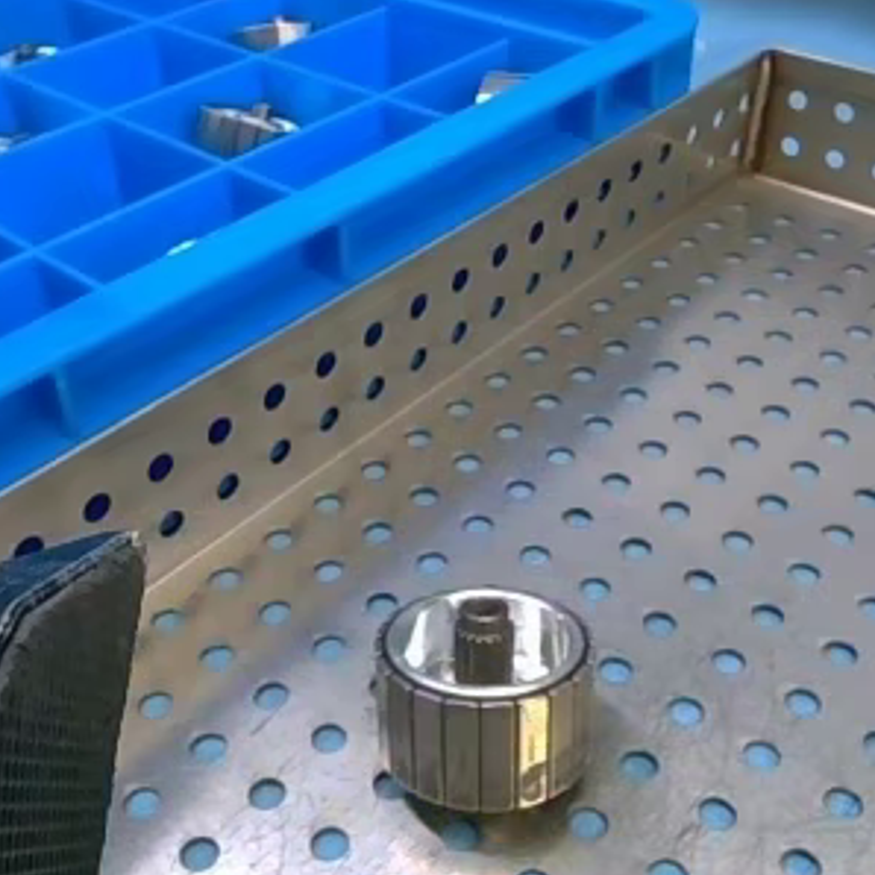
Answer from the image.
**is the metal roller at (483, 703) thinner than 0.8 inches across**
No.

